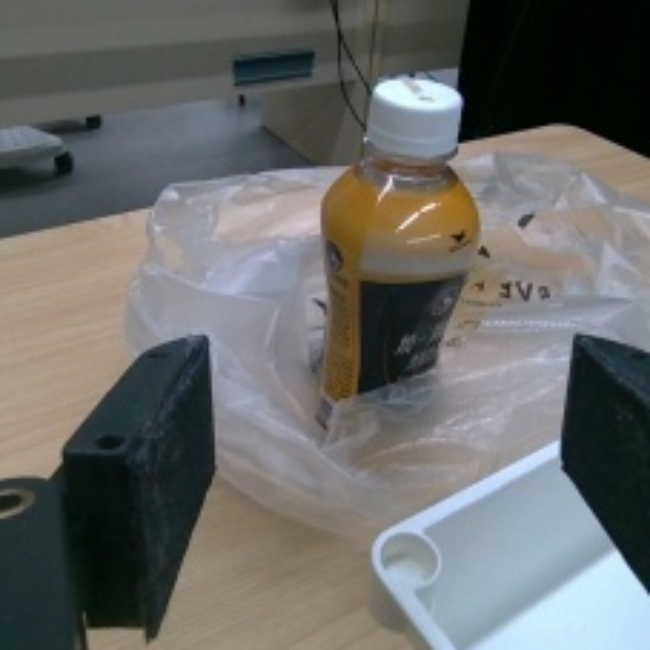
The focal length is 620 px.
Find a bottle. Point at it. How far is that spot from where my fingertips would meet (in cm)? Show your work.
Where the fingertips would meet: pixel (377, 385), depth ≈ 11.4 cm
Bottle: pixel (399, 241), depth ≈ 20.6 cm
Forward = object depth - fingertip depth = 20.6 - 11.4 = 9.2 cm
Right of the fingertips ≈ 1.5 cm
Down from the fingertips ≈ -4.1 cm
Distance = √(forward² + right² + down²) = √(9.2² + 1.5² + (-4.1)²) = 10.2 cm
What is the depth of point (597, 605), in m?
0.243
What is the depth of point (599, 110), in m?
1.487
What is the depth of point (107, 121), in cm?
207.4
